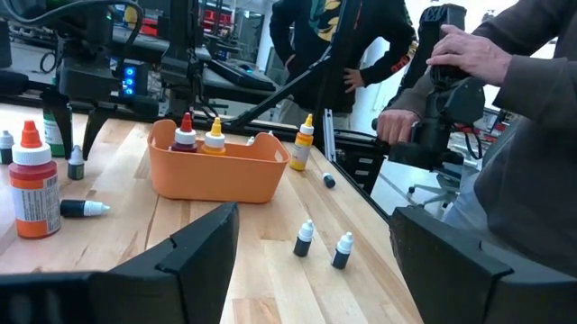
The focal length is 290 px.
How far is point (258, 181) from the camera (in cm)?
44.9
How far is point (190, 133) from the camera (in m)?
0.438
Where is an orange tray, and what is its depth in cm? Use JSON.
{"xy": [237, 176], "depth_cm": 43.4}
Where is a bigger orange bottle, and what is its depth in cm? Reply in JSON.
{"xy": [303, 142], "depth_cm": 63.6}
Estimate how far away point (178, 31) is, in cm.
58.5
